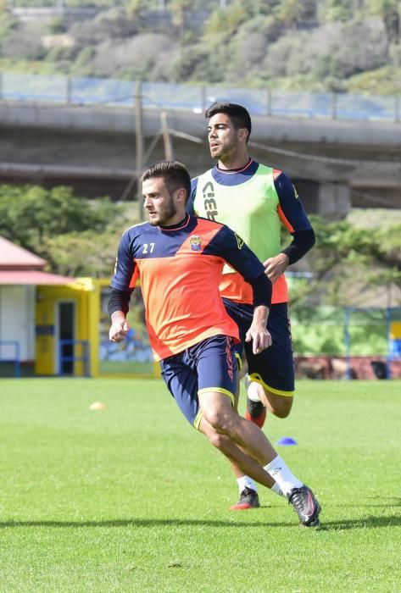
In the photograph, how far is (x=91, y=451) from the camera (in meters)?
13.0

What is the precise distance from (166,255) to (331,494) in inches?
101

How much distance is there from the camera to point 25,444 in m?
13.9

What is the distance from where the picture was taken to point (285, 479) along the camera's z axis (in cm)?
723

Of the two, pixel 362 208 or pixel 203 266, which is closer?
pixel 203 266

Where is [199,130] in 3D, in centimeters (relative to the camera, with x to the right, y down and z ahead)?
(-3, -679, 5134)

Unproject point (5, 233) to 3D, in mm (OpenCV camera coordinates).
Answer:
(-7300, -2365, 46906)

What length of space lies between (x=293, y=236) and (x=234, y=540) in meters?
2.20

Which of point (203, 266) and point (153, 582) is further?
point (203, 266)

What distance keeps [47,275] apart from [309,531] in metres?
31.0

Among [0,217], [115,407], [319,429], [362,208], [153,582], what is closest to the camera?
[153,582]

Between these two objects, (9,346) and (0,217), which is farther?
(0,217)

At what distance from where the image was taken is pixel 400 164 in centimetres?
5569

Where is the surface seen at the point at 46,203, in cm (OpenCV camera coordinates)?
(-586, -352, 4756)

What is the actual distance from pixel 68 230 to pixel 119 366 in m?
12.7

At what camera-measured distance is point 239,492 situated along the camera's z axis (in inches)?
333

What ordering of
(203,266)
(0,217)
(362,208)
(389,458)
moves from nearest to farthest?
(203,266)
(389,458)
(0,217)
(362,208)

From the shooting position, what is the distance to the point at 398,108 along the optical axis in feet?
173

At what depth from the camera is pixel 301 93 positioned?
52.3m

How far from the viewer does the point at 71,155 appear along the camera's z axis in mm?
49562

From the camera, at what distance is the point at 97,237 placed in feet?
149

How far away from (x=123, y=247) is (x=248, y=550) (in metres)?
2.04

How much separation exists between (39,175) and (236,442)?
4430 centimetres
